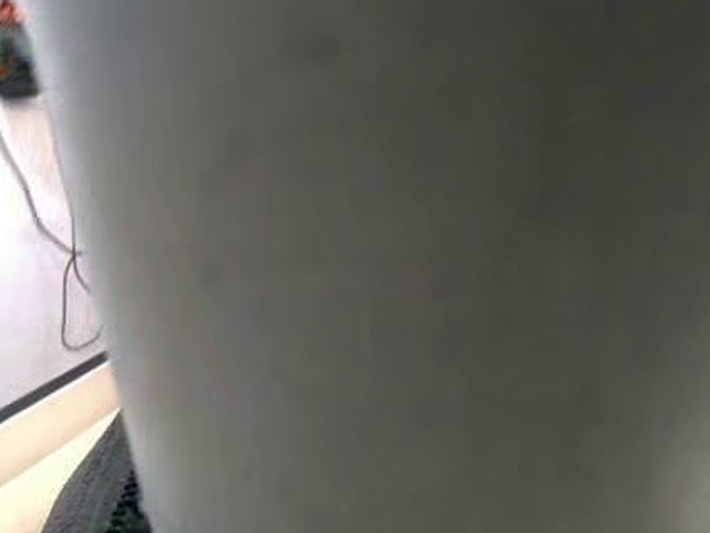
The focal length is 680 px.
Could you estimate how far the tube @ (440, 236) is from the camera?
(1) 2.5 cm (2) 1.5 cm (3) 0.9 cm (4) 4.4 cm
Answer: 4
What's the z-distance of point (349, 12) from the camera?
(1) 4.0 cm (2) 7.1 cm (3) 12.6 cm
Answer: 1
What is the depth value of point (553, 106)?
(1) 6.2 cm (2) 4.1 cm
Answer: 2
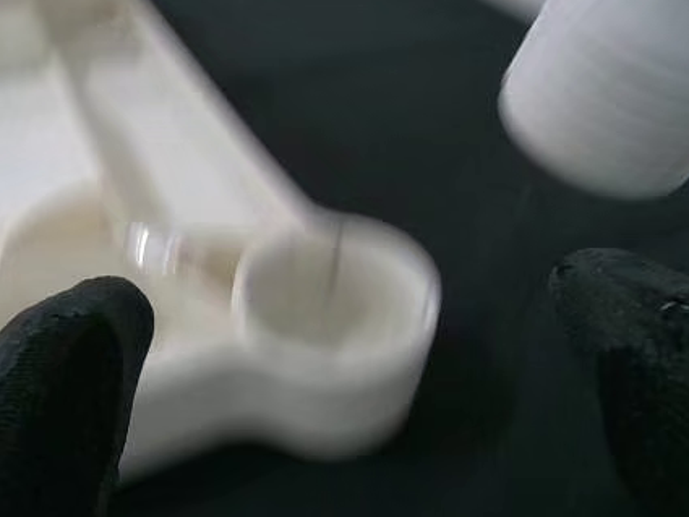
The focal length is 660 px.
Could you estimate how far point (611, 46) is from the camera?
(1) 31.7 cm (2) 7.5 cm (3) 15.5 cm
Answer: 3
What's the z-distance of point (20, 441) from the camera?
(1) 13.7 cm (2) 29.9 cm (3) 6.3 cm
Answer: 3
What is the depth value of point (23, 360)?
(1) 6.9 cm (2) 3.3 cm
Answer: 1
